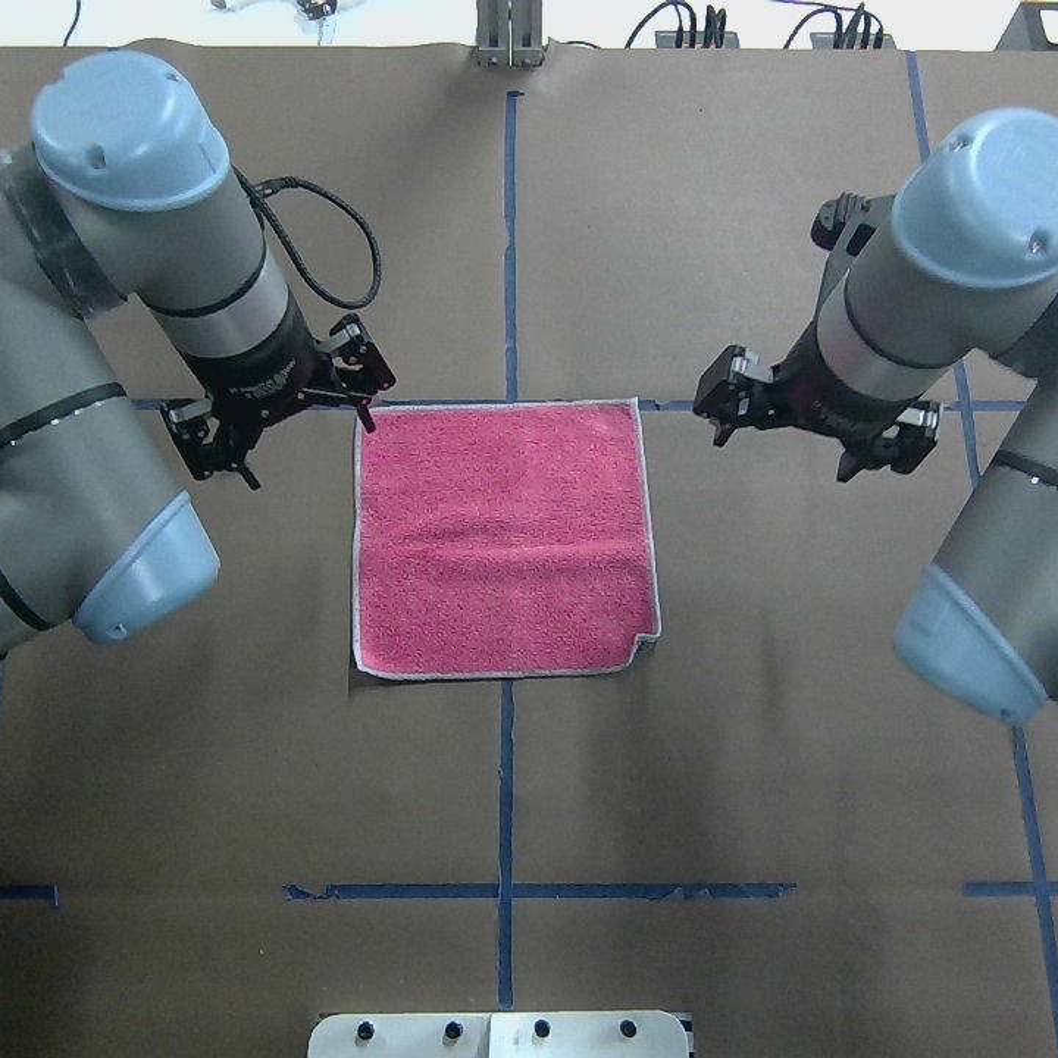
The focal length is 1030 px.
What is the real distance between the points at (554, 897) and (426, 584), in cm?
26.1
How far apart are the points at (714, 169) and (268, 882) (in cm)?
74.5
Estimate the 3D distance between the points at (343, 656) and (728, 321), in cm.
45.2
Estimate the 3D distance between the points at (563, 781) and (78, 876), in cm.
36.5
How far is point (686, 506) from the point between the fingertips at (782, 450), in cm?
13.9
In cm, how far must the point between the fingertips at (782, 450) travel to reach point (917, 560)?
19.6
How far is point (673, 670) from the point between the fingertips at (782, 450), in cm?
19.9
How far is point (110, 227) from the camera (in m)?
0.478
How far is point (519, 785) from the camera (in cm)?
78.4
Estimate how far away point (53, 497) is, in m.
0.478
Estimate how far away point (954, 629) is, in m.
0.472
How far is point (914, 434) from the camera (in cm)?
64.5
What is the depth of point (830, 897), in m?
0.758
